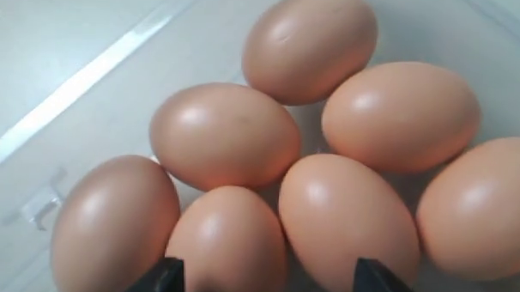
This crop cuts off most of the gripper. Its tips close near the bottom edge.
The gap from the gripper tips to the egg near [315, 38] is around 3.7 inches.
